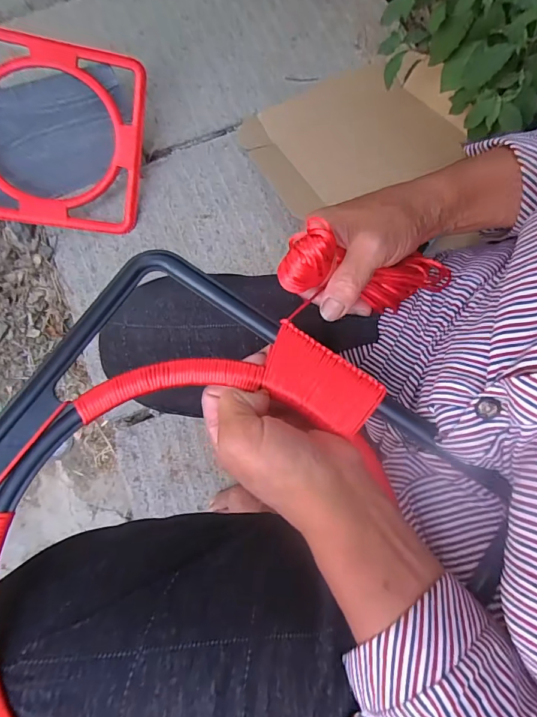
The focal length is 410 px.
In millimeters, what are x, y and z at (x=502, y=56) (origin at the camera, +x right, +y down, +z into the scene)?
(309, -399, 513)

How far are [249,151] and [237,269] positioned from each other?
0.829 ft

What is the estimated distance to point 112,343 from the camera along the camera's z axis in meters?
0.411

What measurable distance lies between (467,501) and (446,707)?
11.6cm

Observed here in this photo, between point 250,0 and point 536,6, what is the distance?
2.146 feet

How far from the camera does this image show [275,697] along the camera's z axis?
254 mm

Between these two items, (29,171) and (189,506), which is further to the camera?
(29,171)

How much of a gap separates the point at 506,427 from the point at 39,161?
915 millimetres

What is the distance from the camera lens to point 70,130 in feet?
2.542

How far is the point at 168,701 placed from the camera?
24.8 cm

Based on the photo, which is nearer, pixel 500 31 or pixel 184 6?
pixel 500 31

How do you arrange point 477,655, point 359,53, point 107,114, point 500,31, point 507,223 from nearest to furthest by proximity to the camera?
1. point 477,655
2. point 507,223
3. point 500,31
4. point 107,114
5. point 359,53

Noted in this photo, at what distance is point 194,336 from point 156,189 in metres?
0.564

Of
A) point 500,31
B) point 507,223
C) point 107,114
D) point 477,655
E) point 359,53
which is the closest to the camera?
point 477,655

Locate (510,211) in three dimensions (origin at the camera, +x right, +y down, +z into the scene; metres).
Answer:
(0.188, -0.115, 0.310)

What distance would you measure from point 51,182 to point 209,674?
88.2cm

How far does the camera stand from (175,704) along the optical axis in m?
0.248

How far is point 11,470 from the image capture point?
0.262m

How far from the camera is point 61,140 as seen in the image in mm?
781

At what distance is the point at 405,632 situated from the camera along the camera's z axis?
223 millimetres

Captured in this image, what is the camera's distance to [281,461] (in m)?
0.231

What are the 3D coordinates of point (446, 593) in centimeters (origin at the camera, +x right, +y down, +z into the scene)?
(9.9, 12.9, 23.6)

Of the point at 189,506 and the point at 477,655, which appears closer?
the point at 477,655
